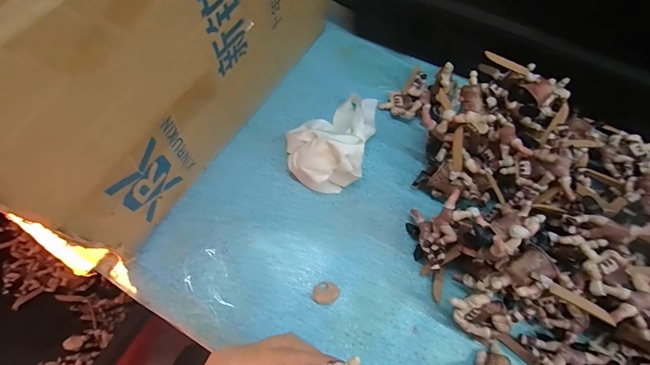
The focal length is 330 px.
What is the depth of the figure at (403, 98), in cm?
39.4
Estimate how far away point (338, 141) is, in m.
0.32
